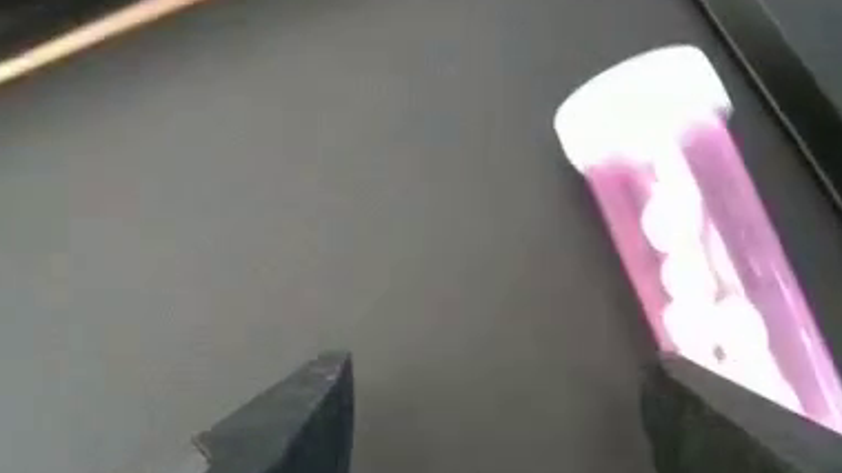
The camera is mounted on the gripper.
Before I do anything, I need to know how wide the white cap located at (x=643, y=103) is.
The white cap located at (x=643, y=103): about 1.5 centimeters.

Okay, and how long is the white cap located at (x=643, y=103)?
That's around 2.9 centimeters.

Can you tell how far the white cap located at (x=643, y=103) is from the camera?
Estimated at 11.9 centimeters.

